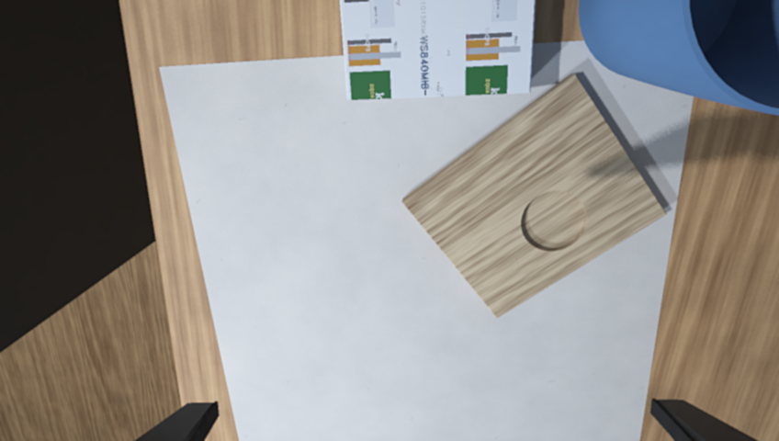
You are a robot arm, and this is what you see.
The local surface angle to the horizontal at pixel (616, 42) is 87°.
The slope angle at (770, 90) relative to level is 88°.
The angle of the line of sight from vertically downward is 20°.
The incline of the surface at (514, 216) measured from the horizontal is 0°.
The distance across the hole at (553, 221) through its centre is 4 cm.
